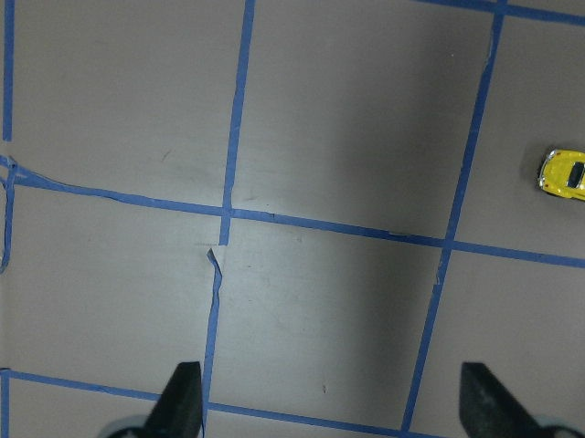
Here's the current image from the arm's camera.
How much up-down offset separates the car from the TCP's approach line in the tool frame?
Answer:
Up by 8.3 centimetres.
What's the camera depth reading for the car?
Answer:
41.4 centimetres.
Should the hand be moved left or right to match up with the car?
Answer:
Right.
